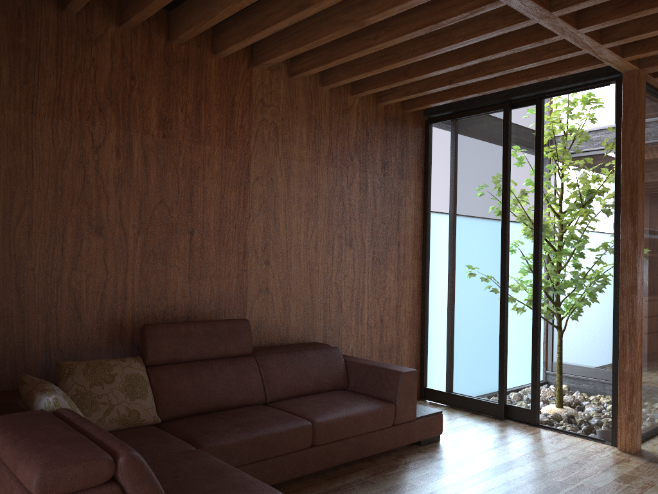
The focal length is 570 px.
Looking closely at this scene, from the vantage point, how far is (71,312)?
9.24 ft

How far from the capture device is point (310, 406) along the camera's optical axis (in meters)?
3.07

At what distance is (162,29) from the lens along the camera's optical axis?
10.3 feet

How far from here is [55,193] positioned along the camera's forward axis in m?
2.77

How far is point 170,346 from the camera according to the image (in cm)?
291

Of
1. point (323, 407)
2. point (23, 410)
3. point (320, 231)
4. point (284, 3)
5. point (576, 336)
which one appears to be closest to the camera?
point (23, 410)

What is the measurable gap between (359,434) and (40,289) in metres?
1.76

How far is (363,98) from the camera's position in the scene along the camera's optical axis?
4.18 m

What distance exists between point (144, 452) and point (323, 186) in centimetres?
216

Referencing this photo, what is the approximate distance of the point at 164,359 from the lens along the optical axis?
2883 millimetres

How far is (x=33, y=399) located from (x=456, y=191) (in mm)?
3254

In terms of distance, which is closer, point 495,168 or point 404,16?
point 404,16

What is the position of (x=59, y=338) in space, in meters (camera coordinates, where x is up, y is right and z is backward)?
(-0.43, -1.36, -2.78)

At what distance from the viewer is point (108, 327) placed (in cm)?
294

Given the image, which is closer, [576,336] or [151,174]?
[151,174]

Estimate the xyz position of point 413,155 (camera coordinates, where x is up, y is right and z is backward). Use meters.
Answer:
(0.75, 0.60, -4.56)

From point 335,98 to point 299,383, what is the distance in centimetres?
197

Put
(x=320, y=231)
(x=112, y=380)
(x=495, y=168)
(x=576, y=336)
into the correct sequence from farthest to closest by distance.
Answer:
1. (x=576, y=336)
2. (x=495, y=168)
3. (x=320, y=231)
4. (x=112, y=380)

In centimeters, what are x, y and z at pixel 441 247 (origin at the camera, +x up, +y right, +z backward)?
(2, 82, -451)

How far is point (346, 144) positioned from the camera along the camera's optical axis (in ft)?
13.4

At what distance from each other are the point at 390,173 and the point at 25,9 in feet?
8.49

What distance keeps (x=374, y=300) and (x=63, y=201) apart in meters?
2.27

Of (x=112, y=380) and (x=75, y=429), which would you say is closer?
(x=75, y=429)
